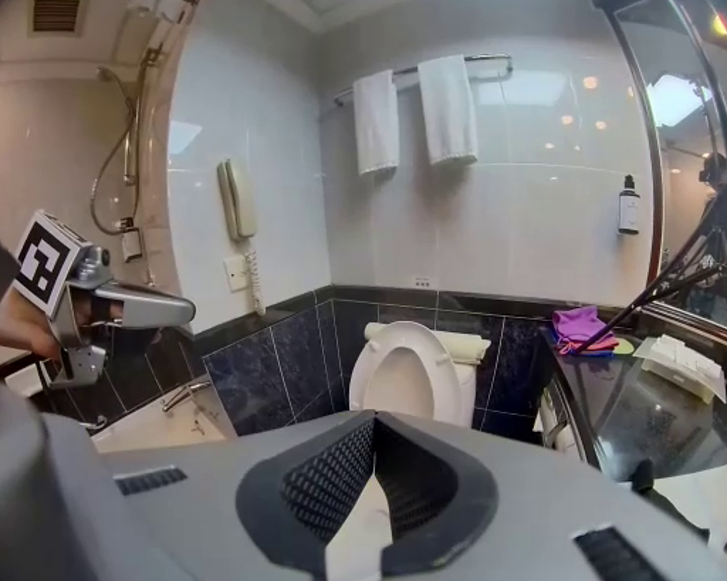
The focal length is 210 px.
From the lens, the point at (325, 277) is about 90.9 centimeters away.
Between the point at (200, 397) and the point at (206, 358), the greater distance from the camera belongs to the point at (200, 397).
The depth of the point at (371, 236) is 78.8 centimeters.
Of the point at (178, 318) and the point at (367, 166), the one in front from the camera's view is the point at (178, 318).
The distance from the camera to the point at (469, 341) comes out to 62.3 centimeters.
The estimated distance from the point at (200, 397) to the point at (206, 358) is 40.0 centimeters.
